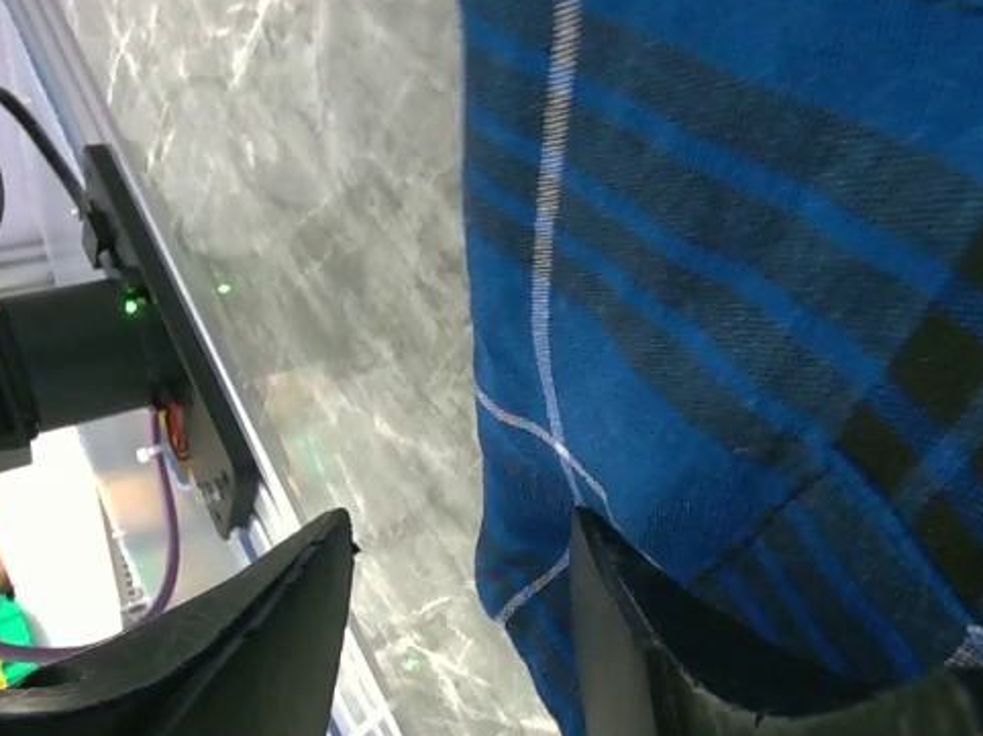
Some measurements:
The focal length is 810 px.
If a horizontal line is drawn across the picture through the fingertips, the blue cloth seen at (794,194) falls above it.
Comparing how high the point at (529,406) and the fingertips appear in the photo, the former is higher.
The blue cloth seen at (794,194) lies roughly 8.2 centimetres from the fingertips.
